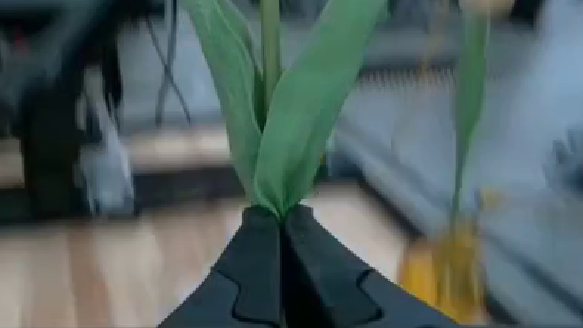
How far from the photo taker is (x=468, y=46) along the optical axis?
328 mm

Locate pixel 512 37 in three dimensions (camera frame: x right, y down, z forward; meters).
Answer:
(2.304, -1.334, 5.246)

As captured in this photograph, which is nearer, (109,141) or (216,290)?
(216,290)

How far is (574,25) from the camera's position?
211.77 inches

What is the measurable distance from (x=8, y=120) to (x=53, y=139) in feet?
0.146

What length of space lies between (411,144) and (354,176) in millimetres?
2213

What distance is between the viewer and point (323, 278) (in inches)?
2.86

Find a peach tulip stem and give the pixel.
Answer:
[270,14]

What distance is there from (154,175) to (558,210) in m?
2.330

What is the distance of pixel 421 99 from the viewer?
11.136 feet

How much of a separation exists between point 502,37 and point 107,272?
5.496 m

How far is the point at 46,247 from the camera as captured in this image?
442 millimetres

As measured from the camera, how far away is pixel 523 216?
90.46 inches

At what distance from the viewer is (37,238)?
0.449m

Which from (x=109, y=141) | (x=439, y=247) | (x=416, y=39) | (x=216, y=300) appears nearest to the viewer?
(x=216, y=300)

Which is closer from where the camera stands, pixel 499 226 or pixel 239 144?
pixel 239 144

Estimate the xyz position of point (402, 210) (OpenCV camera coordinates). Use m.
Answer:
(0.128, 0.054, 0.583)

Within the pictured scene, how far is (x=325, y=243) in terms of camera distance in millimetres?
86
